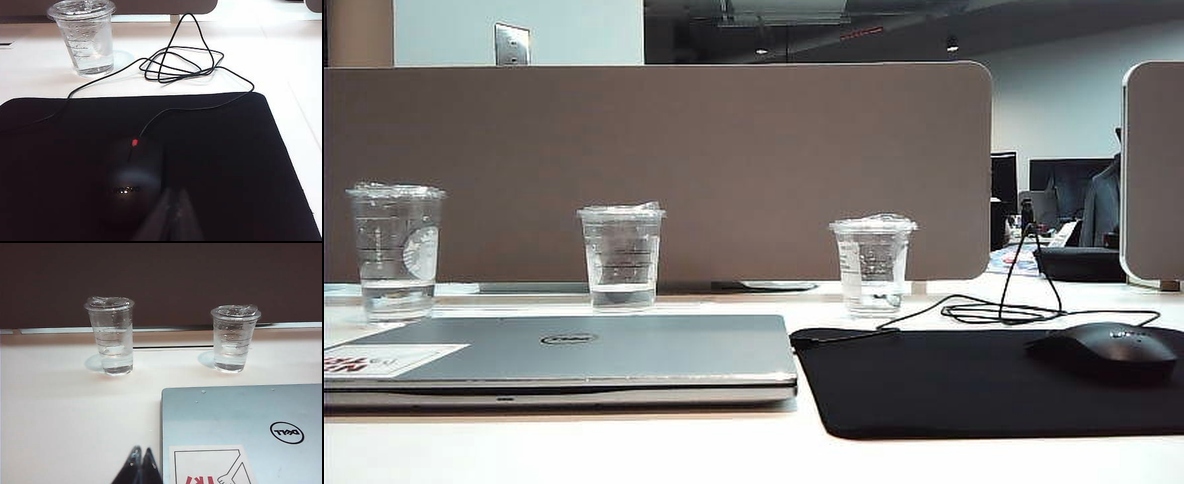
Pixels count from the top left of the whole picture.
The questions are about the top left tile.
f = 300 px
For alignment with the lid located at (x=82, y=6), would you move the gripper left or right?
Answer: left
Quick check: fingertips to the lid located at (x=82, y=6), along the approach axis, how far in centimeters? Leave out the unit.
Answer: 38.0
